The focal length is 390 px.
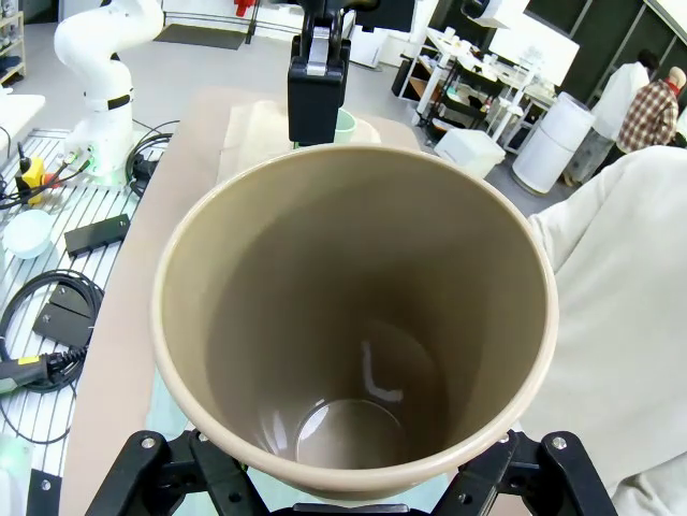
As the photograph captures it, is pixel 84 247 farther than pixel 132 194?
No

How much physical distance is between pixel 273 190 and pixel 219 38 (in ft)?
13.449

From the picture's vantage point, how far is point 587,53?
3.744 m

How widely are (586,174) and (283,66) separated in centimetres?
302.6

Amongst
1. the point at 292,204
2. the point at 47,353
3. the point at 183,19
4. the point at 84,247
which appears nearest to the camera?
the point at 292,204

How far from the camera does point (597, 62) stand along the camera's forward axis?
3.824 m

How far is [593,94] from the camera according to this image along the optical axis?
417.5cm

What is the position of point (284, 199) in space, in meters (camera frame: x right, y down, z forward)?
(-0.020, -0.021, 0.119)

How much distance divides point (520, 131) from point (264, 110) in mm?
3125

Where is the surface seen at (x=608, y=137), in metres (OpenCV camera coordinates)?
(2.306, -1.155, 2.796)

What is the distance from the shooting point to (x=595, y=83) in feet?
13.347

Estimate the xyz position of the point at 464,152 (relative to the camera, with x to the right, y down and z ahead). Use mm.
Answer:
(790, -785, 2511)

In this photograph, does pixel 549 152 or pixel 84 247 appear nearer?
pixel 84 247

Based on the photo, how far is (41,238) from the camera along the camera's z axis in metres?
0.581

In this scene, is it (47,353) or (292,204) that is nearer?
(292,204)

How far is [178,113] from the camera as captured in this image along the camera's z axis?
2253 mm

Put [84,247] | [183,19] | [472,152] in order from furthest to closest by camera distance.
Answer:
[183,19]
[472,152]
[84,247]

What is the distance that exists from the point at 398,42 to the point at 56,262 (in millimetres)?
4088

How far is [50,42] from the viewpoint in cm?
257.4

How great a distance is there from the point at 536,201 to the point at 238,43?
10.251ft

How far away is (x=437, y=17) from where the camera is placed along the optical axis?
3378 millimetres

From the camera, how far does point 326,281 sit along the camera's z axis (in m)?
0.143

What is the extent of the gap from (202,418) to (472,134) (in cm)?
287.5
